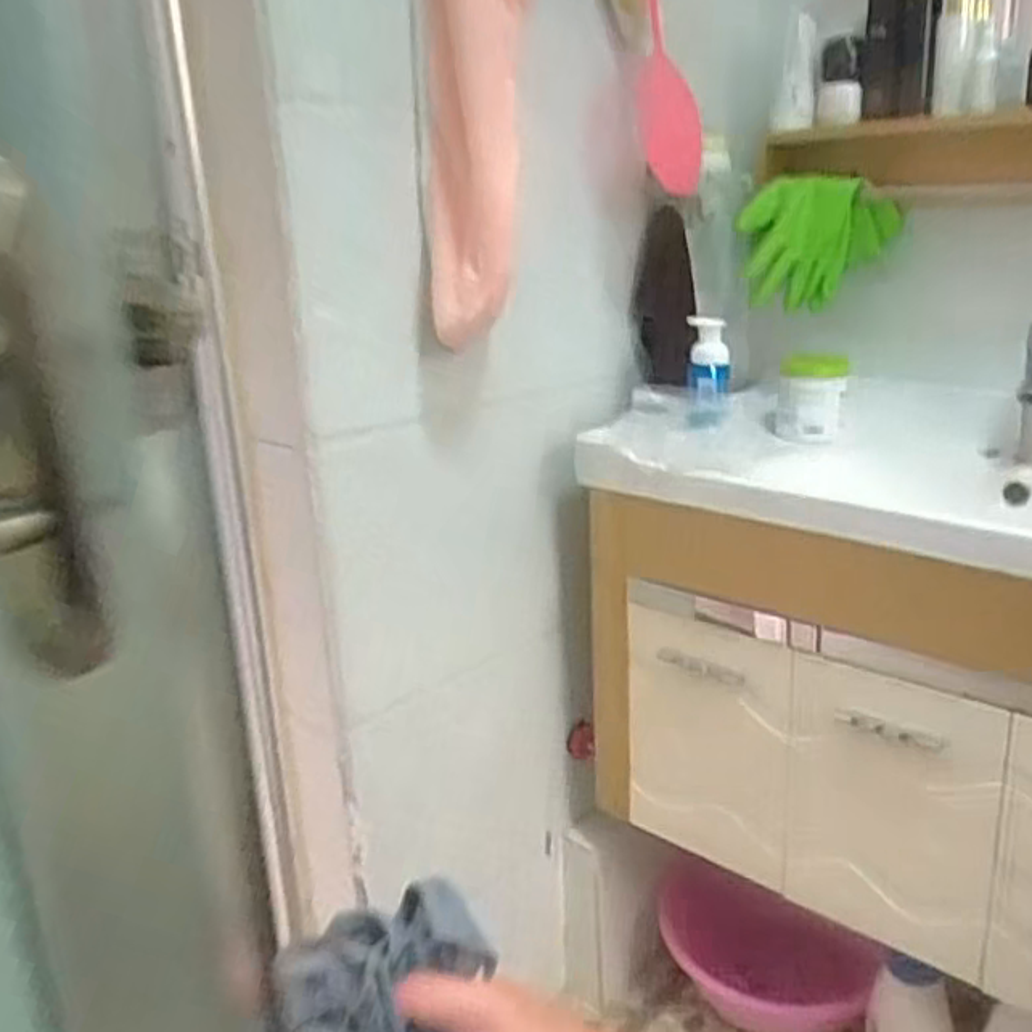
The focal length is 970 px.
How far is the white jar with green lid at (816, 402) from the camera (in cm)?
126.3
